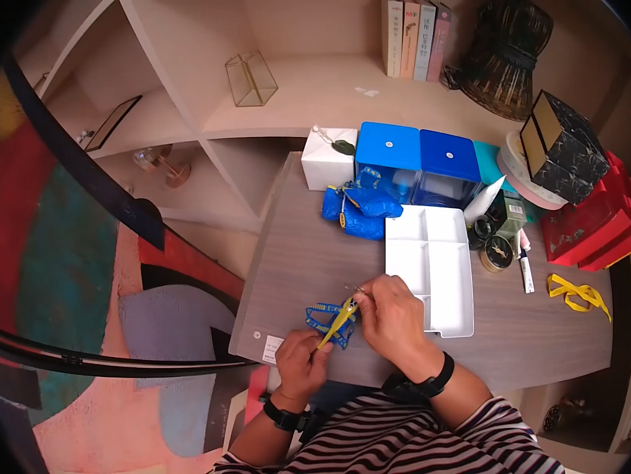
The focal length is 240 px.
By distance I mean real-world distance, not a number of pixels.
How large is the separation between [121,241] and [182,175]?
3.517 feet

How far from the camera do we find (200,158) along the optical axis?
1.362m

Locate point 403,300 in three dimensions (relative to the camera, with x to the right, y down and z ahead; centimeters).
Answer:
(11.0, 7.9, 28.4)

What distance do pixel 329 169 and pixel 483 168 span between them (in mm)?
304

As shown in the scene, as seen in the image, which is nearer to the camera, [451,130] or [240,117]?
[451,130]

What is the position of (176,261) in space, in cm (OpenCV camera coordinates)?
(-39.8, 6.6, 61.1)

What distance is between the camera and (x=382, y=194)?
1.350 feet

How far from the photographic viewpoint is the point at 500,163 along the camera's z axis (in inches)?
14.04

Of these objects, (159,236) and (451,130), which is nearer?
(451,130)

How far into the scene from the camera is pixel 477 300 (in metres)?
0.383

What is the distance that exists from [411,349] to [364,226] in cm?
22.7

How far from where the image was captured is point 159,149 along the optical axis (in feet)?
3.543

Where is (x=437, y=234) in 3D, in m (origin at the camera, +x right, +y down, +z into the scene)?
(0.236, -0.005, 0.431)

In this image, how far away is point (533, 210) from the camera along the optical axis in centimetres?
40.1

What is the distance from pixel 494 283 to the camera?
1.280ft

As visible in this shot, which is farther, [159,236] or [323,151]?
[159,236]

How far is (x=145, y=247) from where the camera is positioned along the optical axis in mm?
481

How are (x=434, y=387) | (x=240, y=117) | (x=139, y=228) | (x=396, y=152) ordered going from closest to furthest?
(x=434, y=387)
(x=396, y=152)
(x=139, y=228)
(x=240, y=117)

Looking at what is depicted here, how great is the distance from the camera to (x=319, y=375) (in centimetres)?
31.5

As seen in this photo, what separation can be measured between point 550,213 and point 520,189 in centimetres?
20.0

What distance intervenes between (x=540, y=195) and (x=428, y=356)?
355 millimetres

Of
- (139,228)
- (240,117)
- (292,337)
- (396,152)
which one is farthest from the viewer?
(240,117)

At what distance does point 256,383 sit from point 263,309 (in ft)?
1.720
